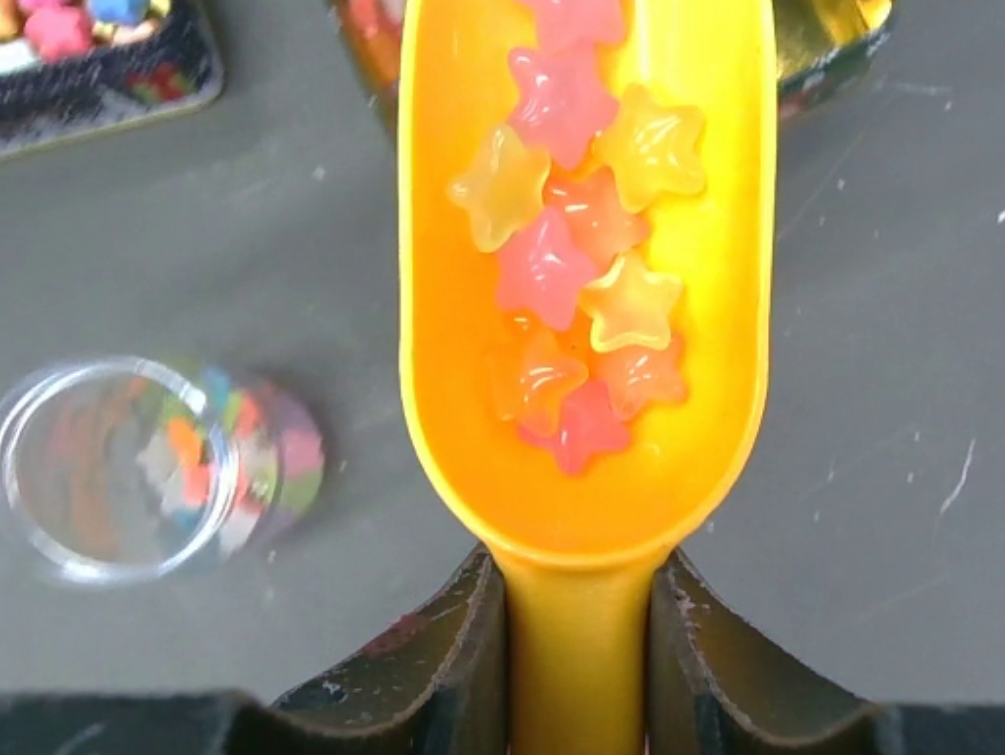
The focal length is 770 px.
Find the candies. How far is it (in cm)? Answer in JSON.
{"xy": [566, 263], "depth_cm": 11.5}
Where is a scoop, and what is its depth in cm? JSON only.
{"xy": [566, 519], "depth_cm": 11.4}
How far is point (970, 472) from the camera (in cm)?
38.6
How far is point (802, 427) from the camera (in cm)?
37.2
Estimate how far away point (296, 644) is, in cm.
33.5
